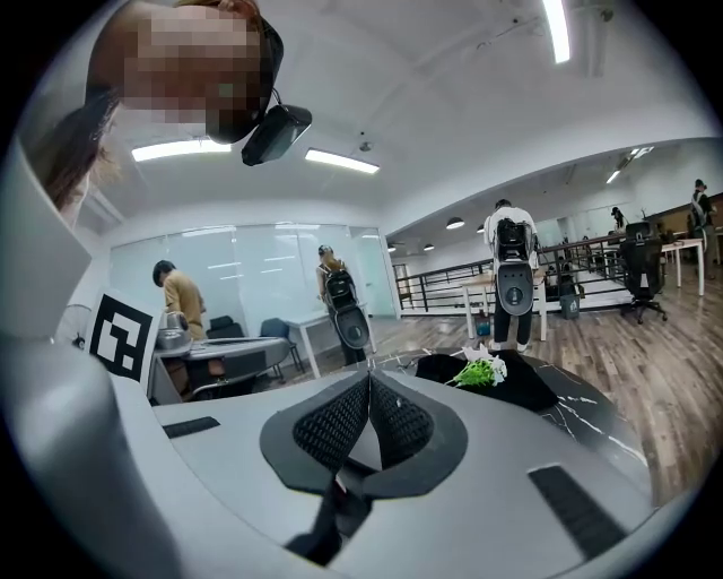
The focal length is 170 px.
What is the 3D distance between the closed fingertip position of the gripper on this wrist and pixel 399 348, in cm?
250.8

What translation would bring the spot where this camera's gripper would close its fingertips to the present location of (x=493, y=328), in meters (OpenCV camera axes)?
(1.758, 0.513, 1.957)

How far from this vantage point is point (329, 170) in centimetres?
309.9

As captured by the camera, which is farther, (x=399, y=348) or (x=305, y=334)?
(x=399, y=348)

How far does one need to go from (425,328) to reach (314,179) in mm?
3840

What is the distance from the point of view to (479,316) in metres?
2.689

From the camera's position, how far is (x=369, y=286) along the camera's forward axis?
409.3cm

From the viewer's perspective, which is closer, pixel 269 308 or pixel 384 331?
pixel 269 308

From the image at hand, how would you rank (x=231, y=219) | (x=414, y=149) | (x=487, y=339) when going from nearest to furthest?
1. (x=487, y=339)
2. (x=231, y=219)
3. (x=414, y=149)

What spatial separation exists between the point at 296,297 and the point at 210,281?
141.5cm

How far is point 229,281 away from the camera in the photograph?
7.225ft

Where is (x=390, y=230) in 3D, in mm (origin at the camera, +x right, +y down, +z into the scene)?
(538, -1472, 4147)

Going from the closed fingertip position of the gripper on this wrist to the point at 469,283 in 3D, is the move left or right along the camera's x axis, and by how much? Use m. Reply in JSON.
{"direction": "right", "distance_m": 1.282}

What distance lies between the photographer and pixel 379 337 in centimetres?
313.5

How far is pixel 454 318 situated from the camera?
3154 millimetres

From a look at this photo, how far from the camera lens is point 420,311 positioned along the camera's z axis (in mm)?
4140

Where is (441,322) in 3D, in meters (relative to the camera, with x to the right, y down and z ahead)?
(1.389, 0.663, 3.105)

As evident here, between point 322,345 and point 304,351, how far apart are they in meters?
0.358

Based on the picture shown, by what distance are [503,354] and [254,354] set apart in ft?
1.919

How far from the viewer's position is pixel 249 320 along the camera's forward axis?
7.560 ft

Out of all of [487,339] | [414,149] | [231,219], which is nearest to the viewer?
[487,339]

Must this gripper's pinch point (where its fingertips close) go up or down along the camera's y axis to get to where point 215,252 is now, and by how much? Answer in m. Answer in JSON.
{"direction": "up", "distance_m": 0.611}

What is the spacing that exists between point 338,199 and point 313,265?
1700mm

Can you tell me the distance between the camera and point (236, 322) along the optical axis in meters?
2.178

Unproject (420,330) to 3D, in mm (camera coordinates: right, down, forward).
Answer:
(947, 774, 2992)

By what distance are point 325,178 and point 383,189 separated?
149.9 cm

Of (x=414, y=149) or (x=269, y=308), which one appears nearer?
(x=269, y=308)
